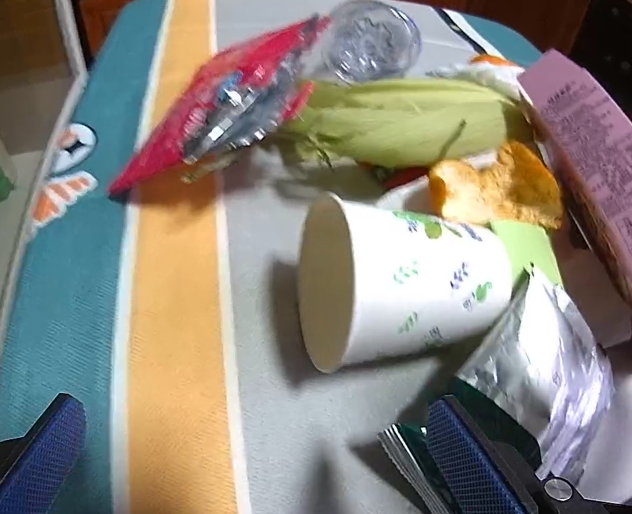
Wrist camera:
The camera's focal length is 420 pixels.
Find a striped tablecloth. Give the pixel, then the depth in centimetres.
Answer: x=184, y=360, 17.9 centimetres
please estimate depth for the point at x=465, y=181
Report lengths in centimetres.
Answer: 21.8
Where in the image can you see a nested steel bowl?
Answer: Not in this picture.
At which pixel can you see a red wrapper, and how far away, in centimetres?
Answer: x=225, y=105, 19.3 centimetres
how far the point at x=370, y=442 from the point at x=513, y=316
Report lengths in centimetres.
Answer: 8.3
